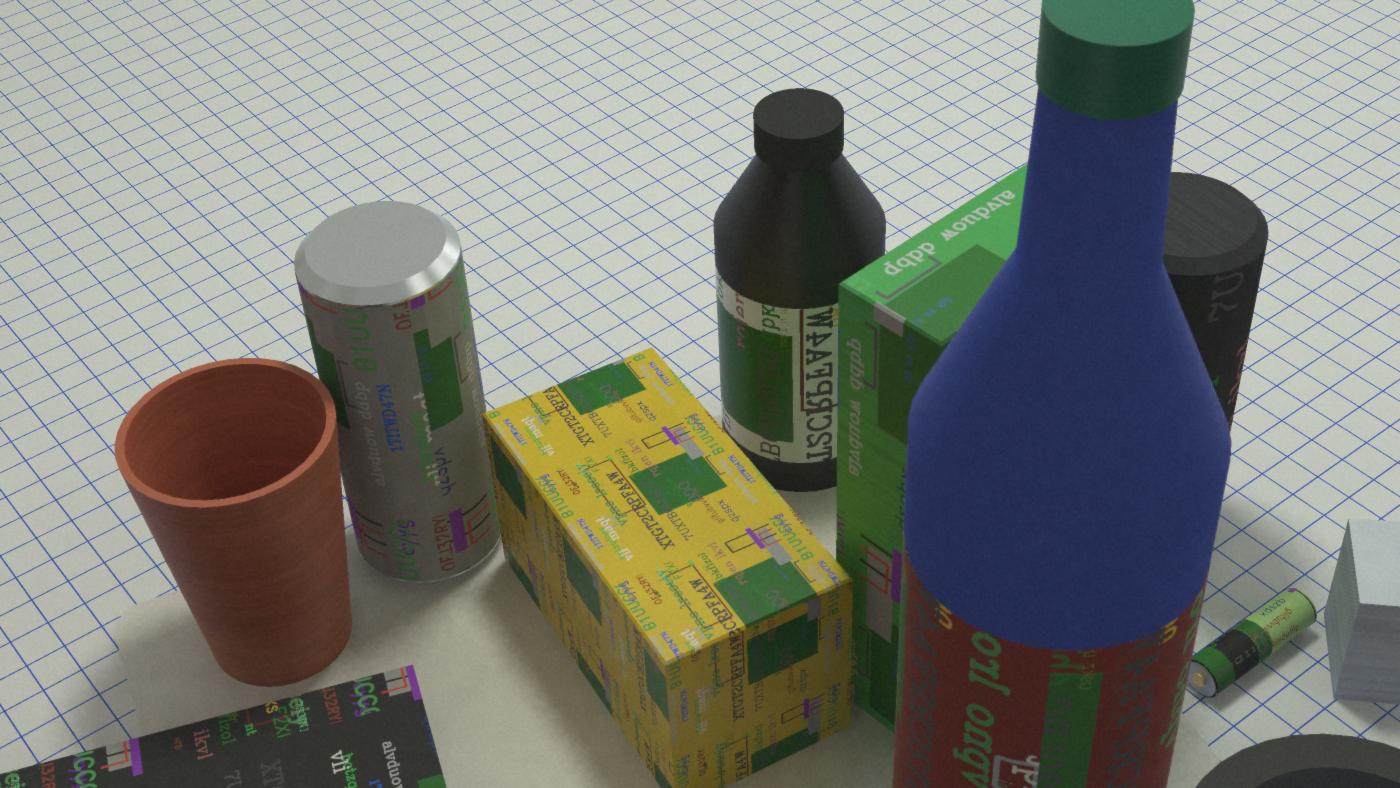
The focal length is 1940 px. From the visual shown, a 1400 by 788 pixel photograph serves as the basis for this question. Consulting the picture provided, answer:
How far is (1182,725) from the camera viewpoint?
627 millimetres

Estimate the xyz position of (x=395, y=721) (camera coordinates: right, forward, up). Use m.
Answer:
(-0.098, 0.621, -0.105)

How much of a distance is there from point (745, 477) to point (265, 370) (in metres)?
0.161

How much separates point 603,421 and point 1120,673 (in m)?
0.227

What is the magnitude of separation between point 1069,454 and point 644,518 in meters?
0.206

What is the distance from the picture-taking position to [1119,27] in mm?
379

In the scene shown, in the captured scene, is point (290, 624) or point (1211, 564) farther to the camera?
point (1211, 564)

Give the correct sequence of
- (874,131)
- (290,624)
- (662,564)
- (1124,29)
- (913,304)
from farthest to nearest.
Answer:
(874,131) > (290,624) > (662,564) > (913,304) > (1124,29)

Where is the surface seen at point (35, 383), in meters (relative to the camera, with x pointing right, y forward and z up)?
(-0.267, 0.778, 0.004)

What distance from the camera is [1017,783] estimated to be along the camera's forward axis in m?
0.494

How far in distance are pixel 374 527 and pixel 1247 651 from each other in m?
0.296

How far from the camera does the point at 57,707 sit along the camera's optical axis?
652 mm

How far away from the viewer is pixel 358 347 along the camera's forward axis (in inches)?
24.00

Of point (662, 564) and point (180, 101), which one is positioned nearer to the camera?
point (662, 564)

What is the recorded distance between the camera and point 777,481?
2.336 ft

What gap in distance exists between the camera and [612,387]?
0.653 m

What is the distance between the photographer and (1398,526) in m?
0.626
